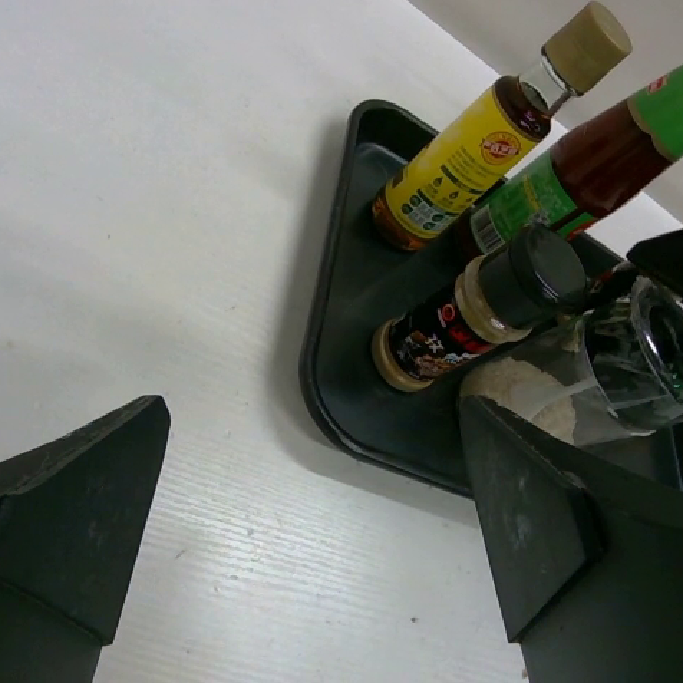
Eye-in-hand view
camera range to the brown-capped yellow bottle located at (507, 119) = 26 cm
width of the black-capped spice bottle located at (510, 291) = 3 cm
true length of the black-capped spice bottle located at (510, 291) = 11 cm
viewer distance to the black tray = 29 cm
